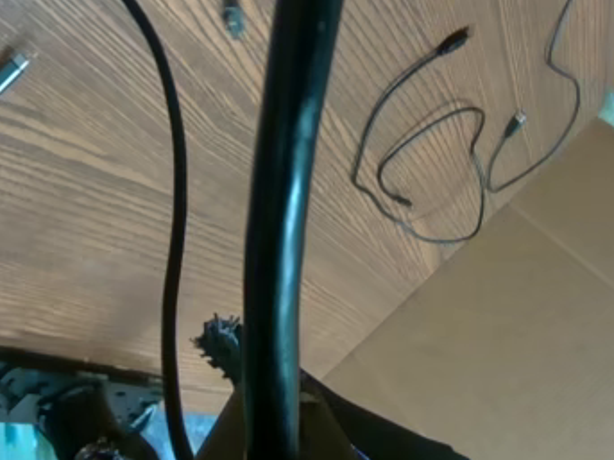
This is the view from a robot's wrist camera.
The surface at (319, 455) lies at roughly 3 in from the camera.
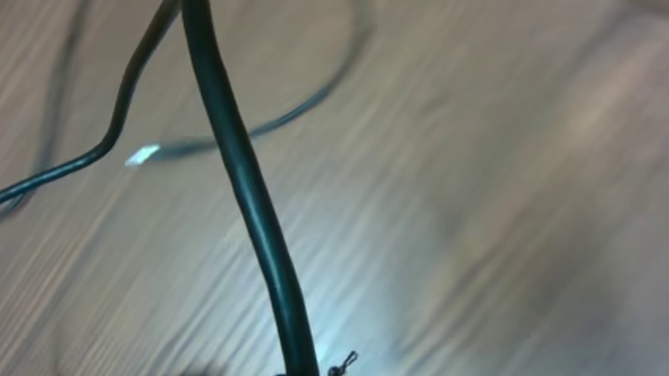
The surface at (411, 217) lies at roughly 13 in from the camera.
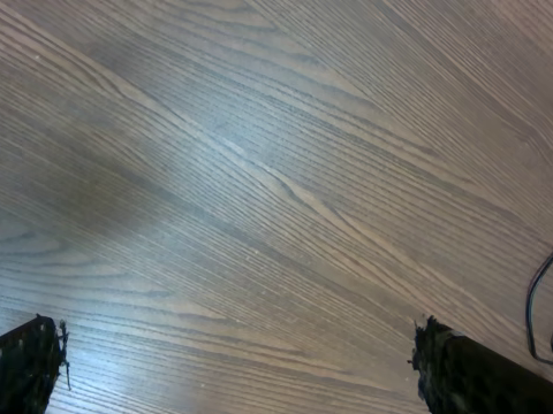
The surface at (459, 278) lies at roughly 20 in from the camera.
